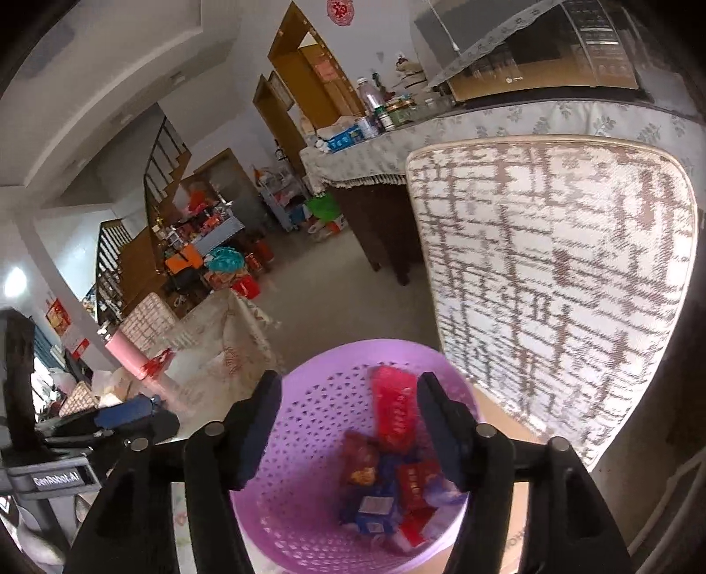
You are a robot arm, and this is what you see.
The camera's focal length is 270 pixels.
The point at column 402, row 314 lies at roughly 1.48 metres from the camera.
Seen from the camera, the point at column 269, row 206 lies at a depth of 4.01 metres.
The point at column 323, row 184 appears at a camera distance of 1.58 metres.
The camera's distance to the point at column 222, row 232 is greater than its distance to the point at column 511, row 196 by 2.52 metres.
The image puts the point at column 533, row 373 at a depth of 0.33 metres.
The estimated distance from the point at column 402, row 314 to the point at column 323, row 184 is 0.93 metres.
The point at column 552, row 340 lies at roughly 0.27 metres from the camera.
